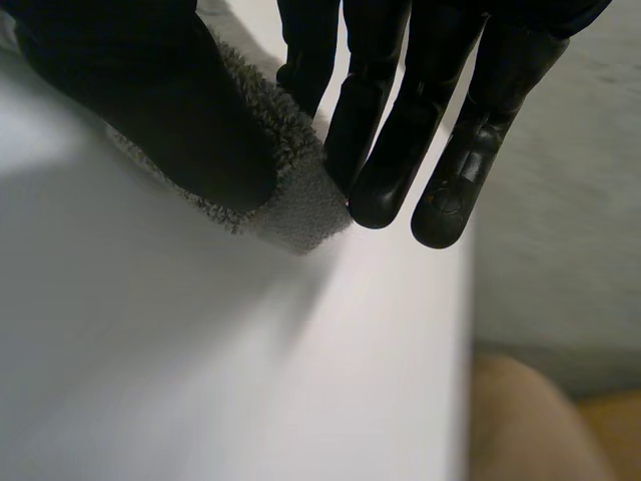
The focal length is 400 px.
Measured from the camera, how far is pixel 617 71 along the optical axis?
506 millimetres

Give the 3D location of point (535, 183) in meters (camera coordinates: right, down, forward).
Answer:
(0.345, -0.084, 0.619)

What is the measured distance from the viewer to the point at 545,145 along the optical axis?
1.932 feet

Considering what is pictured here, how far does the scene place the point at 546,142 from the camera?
587 millimetres

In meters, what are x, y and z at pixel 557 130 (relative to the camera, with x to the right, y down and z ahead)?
(0.353, -0.156, 0.574)

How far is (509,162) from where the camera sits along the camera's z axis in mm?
620

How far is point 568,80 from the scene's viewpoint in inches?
20.94

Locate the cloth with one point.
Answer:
[290,196]

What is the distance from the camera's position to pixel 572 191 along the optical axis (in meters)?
0.603

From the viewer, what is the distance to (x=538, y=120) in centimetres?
57.7

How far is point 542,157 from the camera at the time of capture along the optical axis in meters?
0.596
